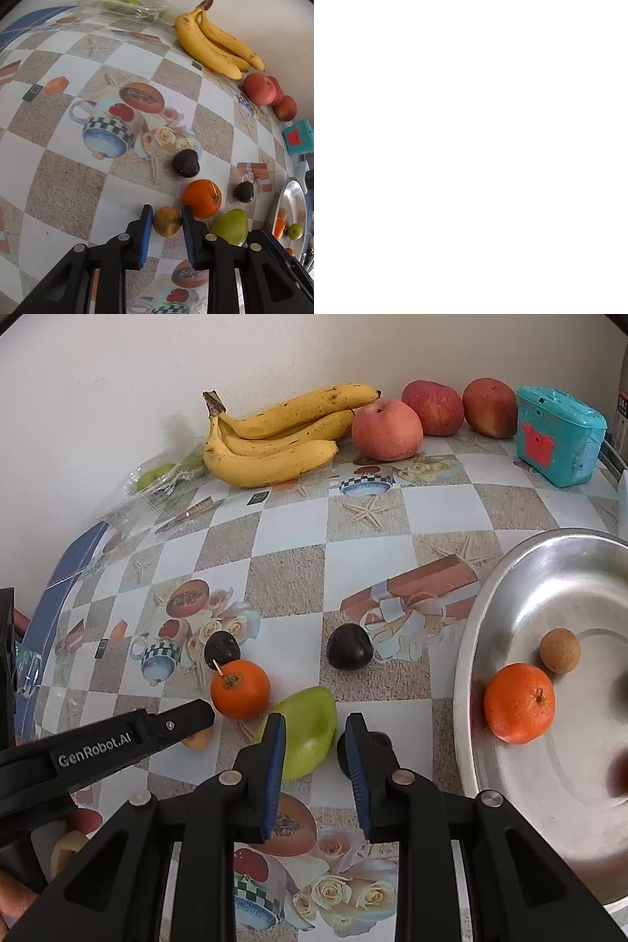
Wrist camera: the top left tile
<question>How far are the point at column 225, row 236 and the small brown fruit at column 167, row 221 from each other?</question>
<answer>Roughly 6.3 centimeters.</answer>
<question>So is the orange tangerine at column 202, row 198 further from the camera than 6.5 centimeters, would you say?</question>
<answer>Yes.</answer>
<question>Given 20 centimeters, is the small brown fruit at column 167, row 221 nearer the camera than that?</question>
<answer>Yes.</answer>
